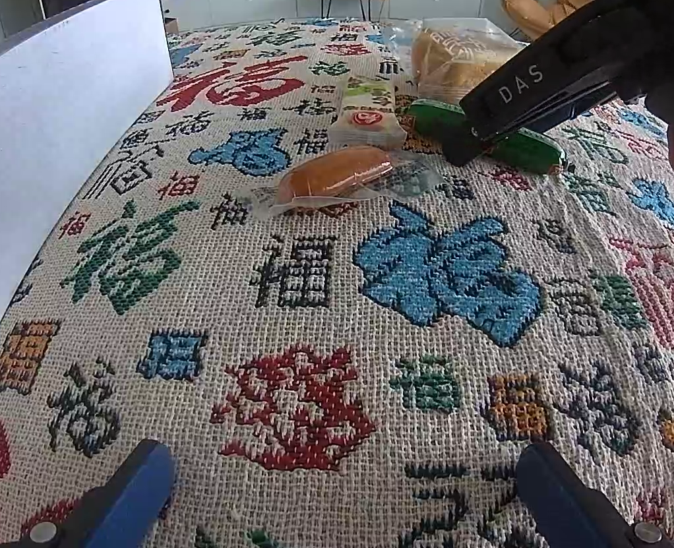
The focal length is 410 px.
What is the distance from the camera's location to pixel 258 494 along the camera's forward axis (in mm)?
98

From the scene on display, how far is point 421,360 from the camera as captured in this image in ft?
0.42

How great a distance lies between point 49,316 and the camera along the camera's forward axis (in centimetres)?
14.2

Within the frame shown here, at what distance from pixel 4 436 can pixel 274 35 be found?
0.47m

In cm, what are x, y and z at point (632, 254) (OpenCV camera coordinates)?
(14.8, -1.5, 16.5)

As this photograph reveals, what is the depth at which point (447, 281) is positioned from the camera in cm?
15.1

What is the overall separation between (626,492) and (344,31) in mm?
494

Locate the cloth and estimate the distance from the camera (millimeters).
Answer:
[305,283], 150 millimeters

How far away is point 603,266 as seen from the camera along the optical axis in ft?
0.51

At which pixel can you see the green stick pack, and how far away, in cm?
(526, 146), 19.8 cm

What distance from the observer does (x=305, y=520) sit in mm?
93

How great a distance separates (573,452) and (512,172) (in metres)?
0.16

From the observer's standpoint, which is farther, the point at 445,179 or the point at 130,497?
the point at 445,179

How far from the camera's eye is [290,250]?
0.533ft

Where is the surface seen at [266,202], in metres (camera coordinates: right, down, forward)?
(-0.032, -0.033, 0.184)

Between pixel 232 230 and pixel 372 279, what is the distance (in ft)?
0.21

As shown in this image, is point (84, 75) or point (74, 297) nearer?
point (74, 297)

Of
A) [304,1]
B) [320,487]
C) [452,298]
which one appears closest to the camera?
[320,487]

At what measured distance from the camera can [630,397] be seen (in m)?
0.11
